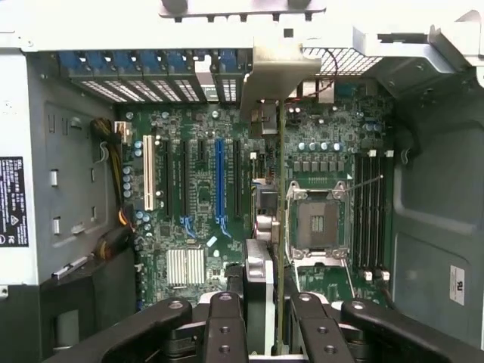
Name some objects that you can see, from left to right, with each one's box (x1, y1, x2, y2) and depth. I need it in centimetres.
1. black cable bundle: [90, 118, 134, 259], 29.0 cm
2. green computer motherboard: [119, 84, 392, 309], 34.8 cm
3. white expansion slot: [143, 135, 155, 211], 33.2 cm
4. black RAM slot: [163, 141, 174, 219], 33.9 cm
5. silver heatsink: [166, 249, 205, 286], 35.0 cm
6. black RAM slot: [180, 141, 190, 216], 34.2 cm
7. blue expansion slot: [215, 139, 231, 237], 34.0 cm
8. black RAM slot: [233, 140, 242, 218], 34.2 cm
9. black RAM slot: [353, 156, 362, 268], 34.9 cm
10. black RAM slot: [361, 158, 371, 268], 34.7 cm
11. black RAM slot: [365, 157, 374, 268], 35.0 cm
12. black RAM slot: [369, 157, 380, 268], 34.4 cm
13. black RAM slot: [377, 157, 391, 267], 34.9 cm

